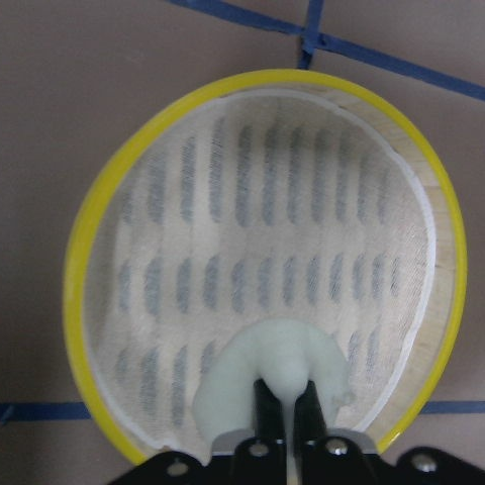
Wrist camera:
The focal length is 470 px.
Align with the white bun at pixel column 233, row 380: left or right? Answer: Left.
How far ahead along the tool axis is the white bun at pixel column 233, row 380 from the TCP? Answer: 20 millimeters.
